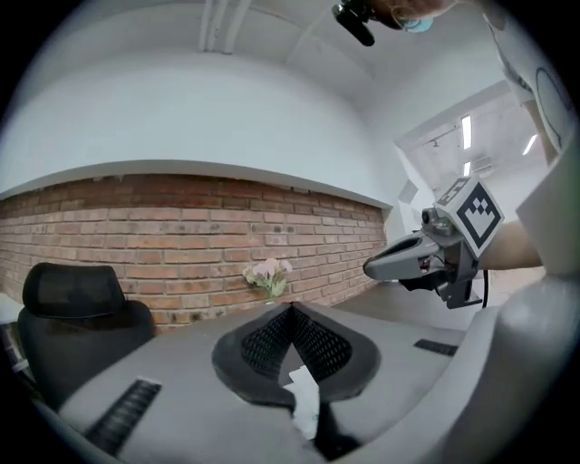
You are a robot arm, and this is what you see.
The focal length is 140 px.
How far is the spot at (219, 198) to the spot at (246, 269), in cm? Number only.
33.7
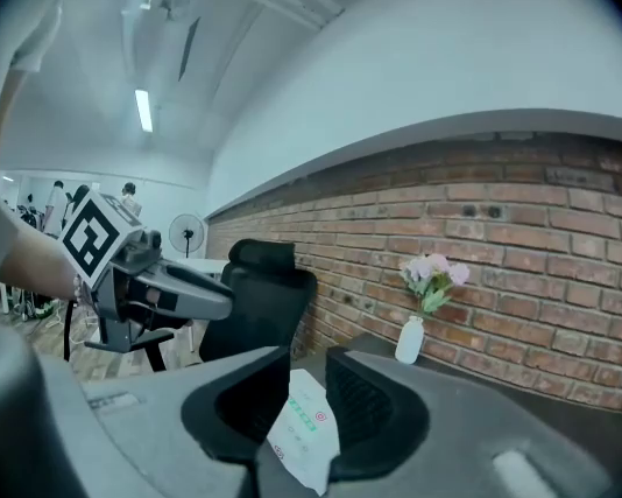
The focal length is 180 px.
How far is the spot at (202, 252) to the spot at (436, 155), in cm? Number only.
406.6
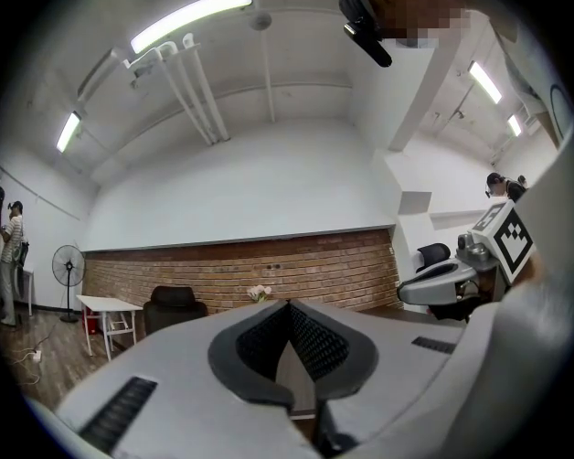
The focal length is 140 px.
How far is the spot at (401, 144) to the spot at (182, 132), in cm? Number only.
282.3
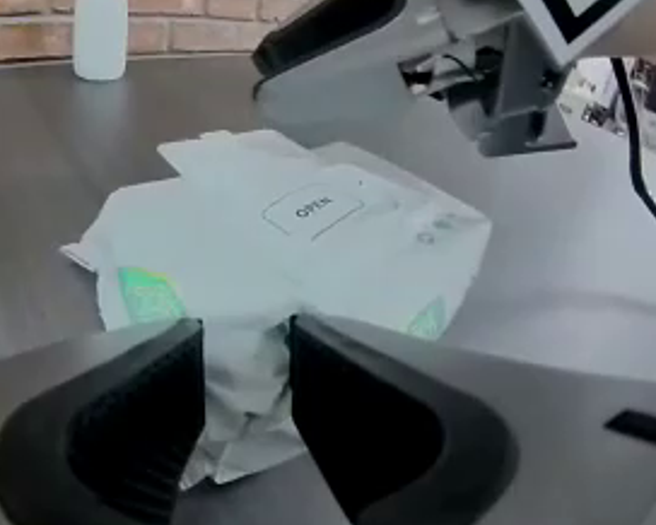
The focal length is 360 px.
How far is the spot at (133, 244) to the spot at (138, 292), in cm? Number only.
2.1
